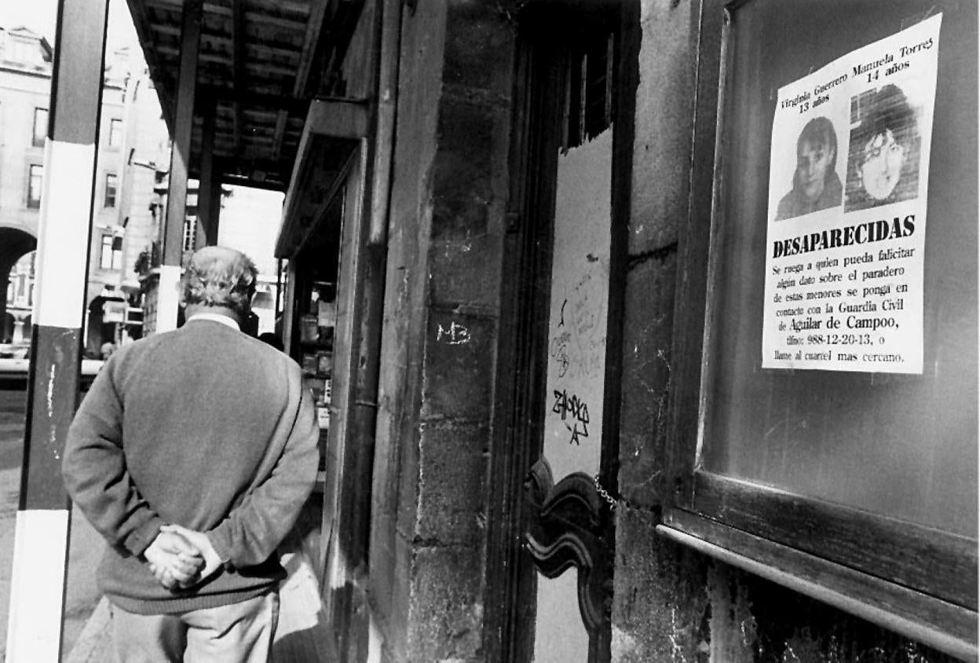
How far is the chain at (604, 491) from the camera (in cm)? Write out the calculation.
Endpoints: (593, 476), (616, 508)
True size ≈ 12.8 cm
Size in the image = √((616 − 593)² + (508 − 476)²) = 39 px
Focal length ≈ 750 px
Distance from the camera = focal length × true size / size in the image = 750 × 12.8 / 39 = 246.2 cm
